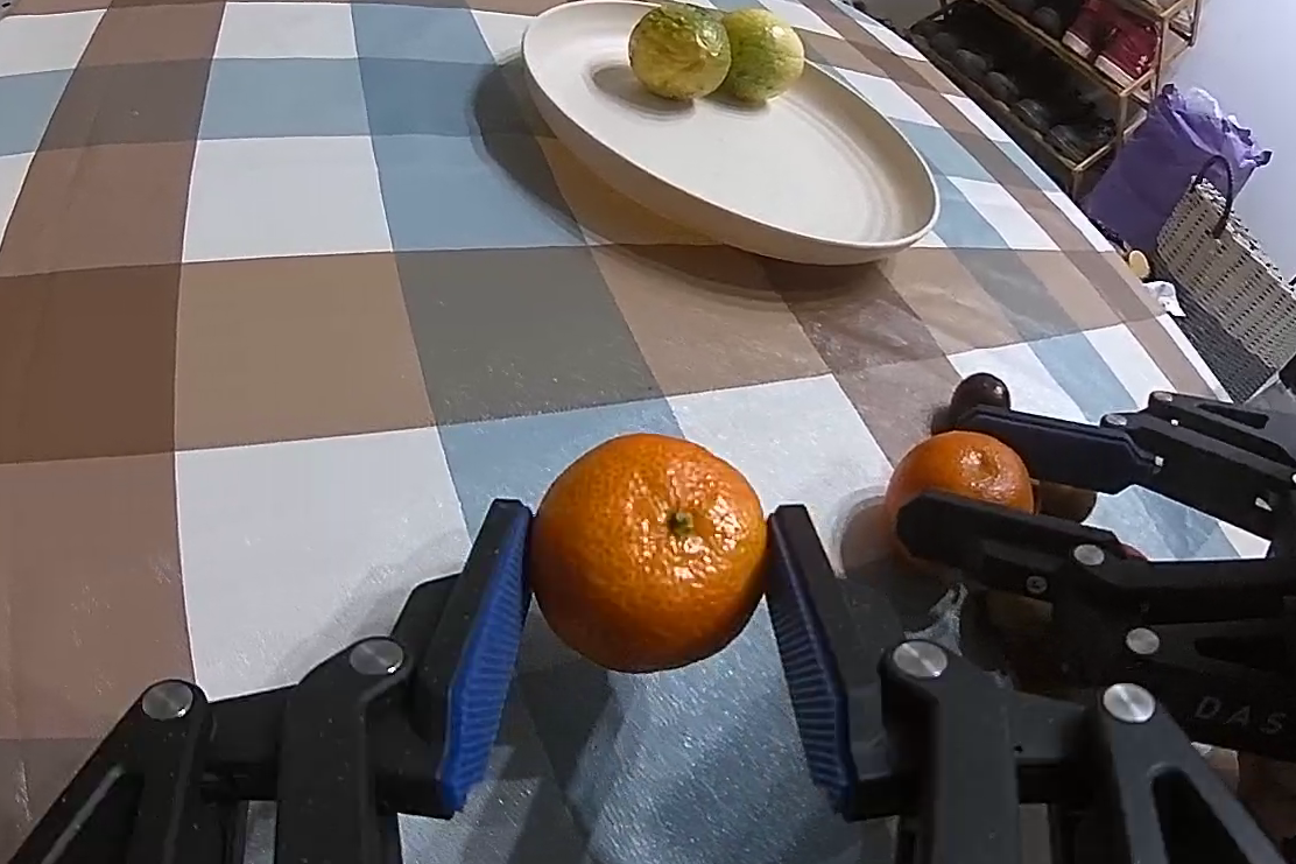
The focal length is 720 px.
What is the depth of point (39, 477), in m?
0.118
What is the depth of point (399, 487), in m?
0.156
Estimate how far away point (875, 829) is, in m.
0.130
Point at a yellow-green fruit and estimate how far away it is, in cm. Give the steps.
Location: (676, 48)
Endpoints: (628, 51), (730, 51)
Apparent size = 730 − 628 = 102 px
True size ≈ 4.6 cm
Depth = focal length × true size ÷ apparent size = 720 × 4.6 ÷ 102 = 32.5 cm
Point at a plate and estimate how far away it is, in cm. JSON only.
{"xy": [812, 174], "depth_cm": 32.9}
